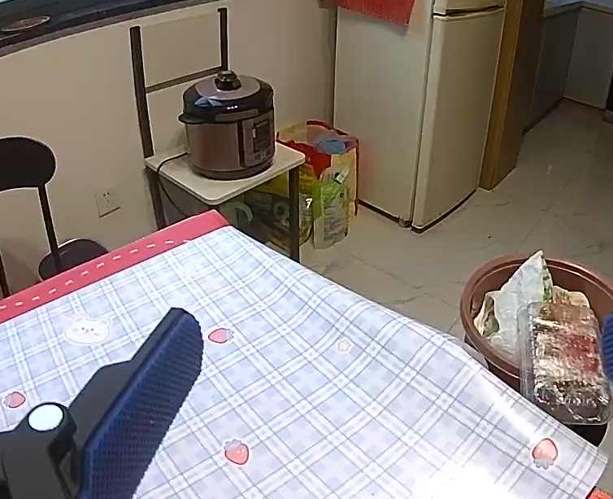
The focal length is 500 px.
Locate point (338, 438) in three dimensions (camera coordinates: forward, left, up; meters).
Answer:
(0.474, -0.025, -0.188)

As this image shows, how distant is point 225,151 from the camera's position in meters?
1.398

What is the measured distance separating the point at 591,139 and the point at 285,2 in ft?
6.851

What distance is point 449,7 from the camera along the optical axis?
143.9 centimetres

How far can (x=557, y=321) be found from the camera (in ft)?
1.883

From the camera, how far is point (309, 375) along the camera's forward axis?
540 mm

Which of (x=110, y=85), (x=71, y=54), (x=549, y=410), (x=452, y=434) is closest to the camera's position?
(x=452, y=434)

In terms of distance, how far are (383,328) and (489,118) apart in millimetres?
1718

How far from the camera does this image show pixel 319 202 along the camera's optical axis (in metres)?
1.805

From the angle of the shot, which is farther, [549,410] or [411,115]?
[411,115]

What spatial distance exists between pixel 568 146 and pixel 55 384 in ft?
9.416

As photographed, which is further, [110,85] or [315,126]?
[315,126]

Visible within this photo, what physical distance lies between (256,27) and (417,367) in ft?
5.053

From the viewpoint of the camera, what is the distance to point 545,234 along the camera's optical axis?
193.6 centimetres

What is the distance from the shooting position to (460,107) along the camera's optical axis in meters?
1.760

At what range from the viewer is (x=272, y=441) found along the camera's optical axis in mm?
475

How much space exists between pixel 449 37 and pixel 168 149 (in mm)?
1032

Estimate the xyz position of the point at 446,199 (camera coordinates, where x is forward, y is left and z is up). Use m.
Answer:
(2.006, -0.578, 0.202)

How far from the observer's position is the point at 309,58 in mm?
1955

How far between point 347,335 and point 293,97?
5.249ft

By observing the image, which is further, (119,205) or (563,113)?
(563,113)

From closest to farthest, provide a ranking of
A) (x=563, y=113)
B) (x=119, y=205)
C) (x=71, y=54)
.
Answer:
(x=71, y=54), (x=119, y=205), (x=563, y=113)

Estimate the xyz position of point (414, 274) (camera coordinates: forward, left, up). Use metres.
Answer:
(1.784, -0.386, -0.094)
